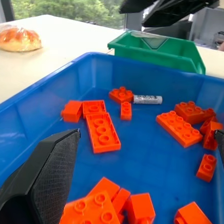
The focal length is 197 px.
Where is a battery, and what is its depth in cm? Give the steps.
Pixel: (147, 99)
Endpoints: (133, 99), (162, 100)
Size in pixels = √((162 − 133)² + (100 − 99)²) = 29 px
Actual size ≈ 4.5 cm
Depth = focal length × actual size / size in pixels = 197 × 4.5 / 29 = 30.6 cm
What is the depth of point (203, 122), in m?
0.28
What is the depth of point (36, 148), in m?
0.07
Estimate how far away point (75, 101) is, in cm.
26.5
